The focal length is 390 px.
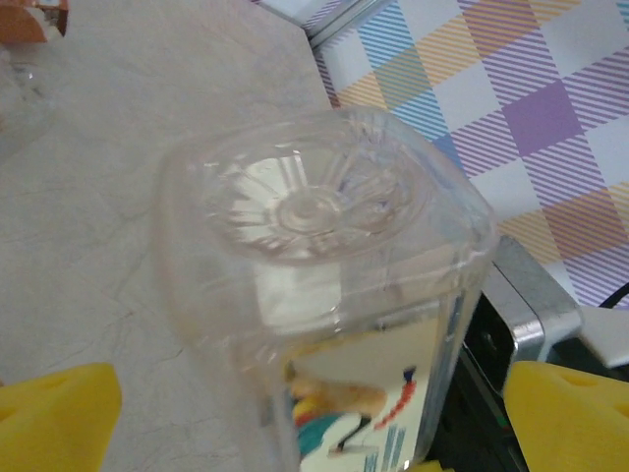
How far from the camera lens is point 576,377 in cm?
8.0

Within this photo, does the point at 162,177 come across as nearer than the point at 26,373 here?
No

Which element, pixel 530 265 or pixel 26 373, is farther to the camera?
pixel 26 373

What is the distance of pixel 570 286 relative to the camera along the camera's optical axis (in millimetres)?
604

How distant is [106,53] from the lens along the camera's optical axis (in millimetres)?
368

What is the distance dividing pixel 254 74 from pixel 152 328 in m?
0.393

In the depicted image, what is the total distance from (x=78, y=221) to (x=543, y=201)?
63.8cm

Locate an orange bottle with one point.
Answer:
(29, 15)

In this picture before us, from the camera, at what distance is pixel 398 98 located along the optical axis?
72.0 centimetres

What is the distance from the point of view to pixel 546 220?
0.612 m

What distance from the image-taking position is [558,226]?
23.74 inches

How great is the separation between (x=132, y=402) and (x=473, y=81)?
2.191 feet

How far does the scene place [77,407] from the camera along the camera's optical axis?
0.254 ft

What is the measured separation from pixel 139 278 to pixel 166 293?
26mm

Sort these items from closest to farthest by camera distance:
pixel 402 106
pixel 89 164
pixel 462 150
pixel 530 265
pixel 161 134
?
1. pixel 530 265
2. pixel 89 164
3. pixel 161 134
4. pixel 462 150
5. pixel 402 106

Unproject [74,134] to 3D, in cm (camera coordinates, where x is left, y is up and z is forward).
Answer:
(19.6, 8.6, 31.8)

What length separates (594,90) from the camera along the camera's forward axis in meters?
0.557

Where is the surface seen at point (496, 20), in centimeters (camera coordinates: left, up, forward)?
(-30.3, 35.0, 61.5)
